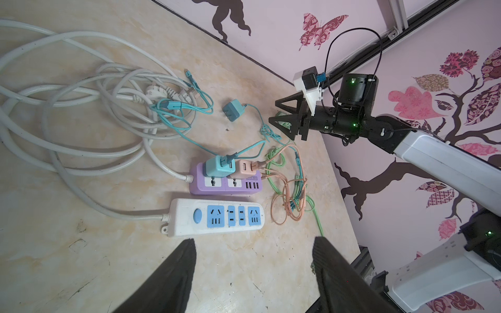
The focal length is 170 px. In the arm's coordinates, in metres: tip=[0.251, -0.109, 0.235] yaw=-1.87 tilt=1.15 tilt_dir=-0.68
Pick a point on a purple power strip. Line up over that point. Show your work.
Purple power strip: at (195, 185)
Going straight down, the gripper lands at: (146, 259)
Offset right in the image ≈ 0.042 m
Offset up in the image ≈ 0.103 m
Image right, in the arm's axes = (cos(yaw), sin(yaw)) = (cos(-1.87), sin(-1.87)) = (-0.295, -0.956)
Image up, in the arm's axes = (-sin(yaw), cos(yaw)) = (0.956, -0.295)
Move = offset right × image right + offset up × image up = 0.042 × (-0.295, -0.956) + 0.103 × (0.956, -0.295) = (0.086, -0.071) m
New position = tip + move = (0.251, -0.109) + (0.086, -0.071) = (0.337, -0.180) m
Length of the move = √(0.086² + (-0.071)²) = 0.112 m
Lined up before moving (within 0.02 m)? 0.112 ≥ 0.02, so no
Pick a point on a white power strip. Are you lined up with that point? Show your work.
White power strip: at (184, 216)
Going straight down, the gripper lands at: (146, 259)
Offset right in the image ≈ 0.030 m
Offset up in the image ≈ 0.052 m
Image right, in the arm's axes = (cos(yaw), sin(yaw)) = (cos(-1.87), sin(-1.87)) = (-0.295, -0.956)
Image up, in the arm's axes = (-sin(yaw), cos(yaw)) = (0.956, -0.295)
Move = offset right × image right + offset up × image up = 0.030 × (-0.295, -0.956) + 0.052 × (0.956, -0.295) = (0.041, -0.044) m
New position = tip + move = (0.251, -0.109) + (0.041, -0.044) = (0.292, -0.153) m
Length of the move = √(0.041² + (-0.044)²) = 0.060 m
Lined up (within 0.02 m)? 0.060 ≥ 0.02, so no
